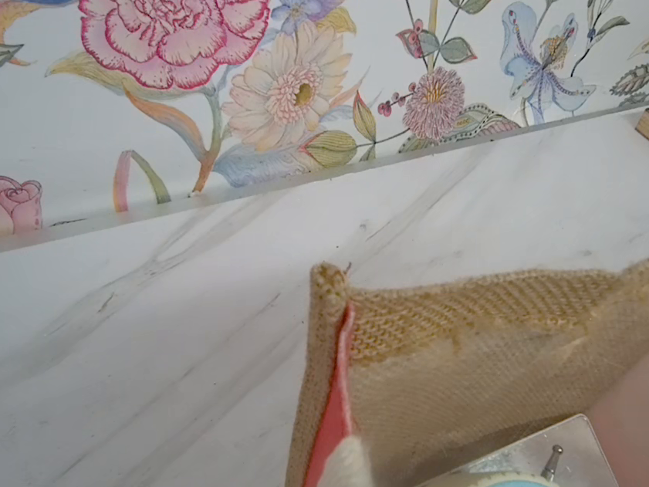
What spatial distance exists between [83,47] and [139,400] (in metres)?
0.260

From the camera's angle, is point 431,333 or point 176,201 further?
point 176,201

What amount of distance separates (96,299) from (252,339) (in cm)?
12.8

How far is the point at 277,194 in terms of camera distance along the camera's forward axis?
0.534m

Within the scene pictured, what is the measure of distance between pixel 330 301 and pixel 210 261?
1.186 feet

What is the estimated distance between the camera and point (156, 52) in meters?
0.462

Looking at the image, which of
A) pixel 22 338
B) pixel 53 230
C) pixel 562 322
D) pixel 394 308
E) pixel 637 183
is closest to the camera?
pixel 394 308

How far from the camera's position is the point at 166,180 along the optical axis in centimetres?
53.1

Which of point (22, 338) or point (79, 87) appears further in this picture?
point (79, 87)

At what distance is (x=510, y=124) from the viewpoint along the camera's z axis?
0.711 metres

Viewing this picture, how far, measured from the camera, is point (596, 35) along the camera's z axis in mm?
685

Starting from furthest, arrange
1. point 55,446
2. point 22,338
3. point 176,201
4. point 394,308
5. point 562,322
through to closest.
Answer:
point 176,201 > point 22,338 > point 55,446 > point 562,322 > point 394,308

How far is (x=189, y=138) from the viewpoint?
51.6cm

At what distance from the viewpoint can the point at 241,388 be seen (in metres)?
0.378

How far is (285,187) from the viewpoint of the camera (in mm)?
550

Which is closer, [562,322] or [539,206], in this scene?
[562,322]

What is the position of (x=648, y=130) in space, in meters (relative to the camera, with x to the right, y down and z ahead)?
(0.441, -0.141, 0.677)

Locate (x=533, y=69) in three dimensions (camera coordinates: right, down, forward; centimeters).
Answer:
(27.6, -21.1, 67.4)

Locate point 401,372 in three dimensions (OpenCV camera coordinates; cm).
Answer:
(2.3, 3.5, 14.6)

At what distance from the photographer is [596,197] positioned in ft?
1.890

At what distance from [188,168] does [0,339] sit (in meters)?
0.217

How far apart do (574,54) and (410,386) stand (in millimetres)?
679

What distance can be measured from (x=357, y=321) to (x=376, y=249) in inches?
14.56
